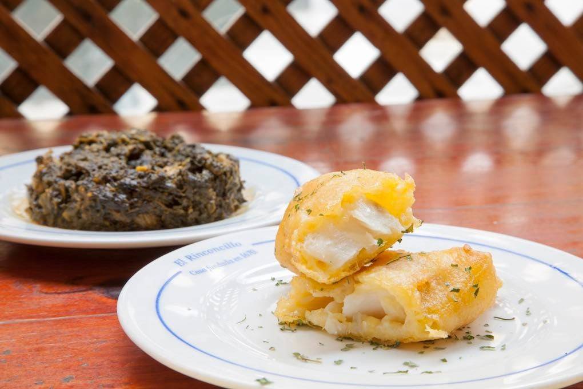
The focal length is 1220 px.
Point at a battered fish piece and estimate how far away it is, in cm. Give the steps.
Position in the image: (398, 297)
Opposite edges: (275, 315), (500, 281)
Apparent size = sqrt((500 - 275)**2 + (315 - 281)**2) = 228 px
Real size ~ 8.0 cm
Distance = focal length * real size / apparent size = 1220 * 8.0 / 228 = 42.8 cm
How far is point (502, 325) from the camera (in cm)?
43.3
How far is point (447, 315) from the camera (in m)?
0.420
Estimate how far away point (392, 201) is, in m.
0.441
